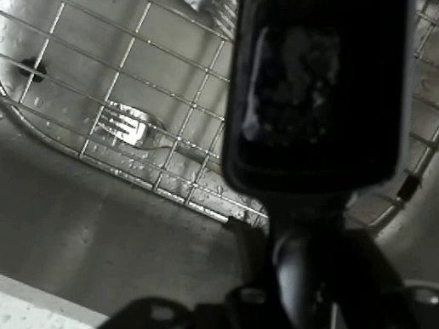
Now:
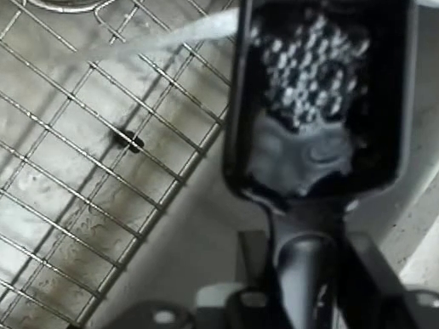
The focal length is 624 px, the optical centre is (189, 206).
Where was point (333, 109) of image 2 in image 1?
moved
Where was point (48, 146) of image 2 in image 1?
hidden
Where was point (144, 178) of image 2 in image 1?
out of view
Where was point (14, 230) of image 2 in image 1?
hidden
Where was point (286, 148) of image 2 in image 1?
moved
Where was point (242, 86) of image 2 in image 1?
moved
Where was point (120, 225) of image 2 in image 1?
out of view
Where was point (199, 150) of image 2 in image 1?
out of view
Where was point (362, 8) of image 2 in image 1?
moved
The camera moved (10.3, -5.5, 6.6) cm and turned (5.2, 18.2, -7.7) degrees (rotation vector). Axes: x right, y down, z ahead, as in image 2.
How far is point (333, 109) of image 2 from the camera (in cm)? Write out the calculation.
In image 1: it moved, so can't triangulate
Depth ~ 14.6 cm
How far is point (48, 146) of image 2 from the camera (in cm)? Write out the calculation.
In image 1: hidden, so can't triangulate
Depth ~ 45.3 cm
